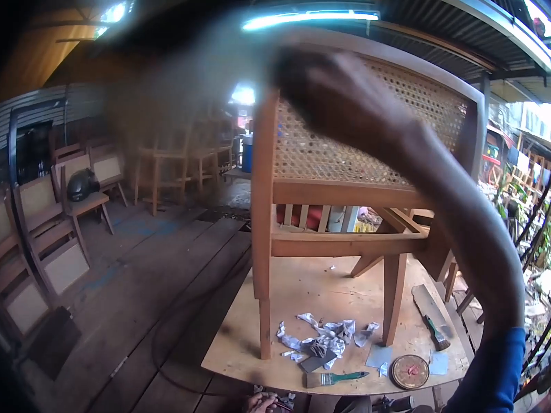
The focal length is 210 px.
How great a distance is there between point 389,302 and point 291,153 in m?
0.617

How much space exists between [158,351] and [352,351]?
0.958 m

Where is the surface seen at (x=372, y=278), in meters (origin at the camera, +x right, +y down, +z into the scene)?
(0.496, 0.377, 0.969)

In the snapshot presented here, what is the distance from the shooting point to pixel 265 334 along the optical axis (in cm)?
56.5

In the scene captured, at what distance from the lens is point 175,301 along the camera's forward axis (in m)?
1.104

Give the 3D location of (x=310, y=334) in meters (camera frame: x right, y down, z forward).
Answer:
(0.120, 0.472, 0.671)

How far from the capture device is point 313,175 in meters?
0.380

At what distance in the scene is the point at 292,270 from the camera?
40.82 inches

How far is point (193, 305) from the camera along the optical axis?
1107 millimetres

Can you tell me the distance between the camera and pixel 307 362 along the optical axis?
55.0 cm

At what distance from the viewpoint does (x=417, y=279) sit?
36.24 inches

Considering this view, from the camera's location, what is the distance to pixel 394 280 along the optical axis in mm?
606

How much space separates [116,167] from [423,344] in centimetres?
329.3

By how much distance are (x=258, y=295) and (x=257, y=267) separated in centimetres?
6.7

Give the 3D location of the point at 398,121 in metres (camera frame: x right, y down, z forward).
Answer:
(0.096, -0.069, 0.138)

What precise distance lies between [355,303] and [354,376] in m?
0.370

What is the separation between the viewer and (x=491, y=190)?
262.4 cm
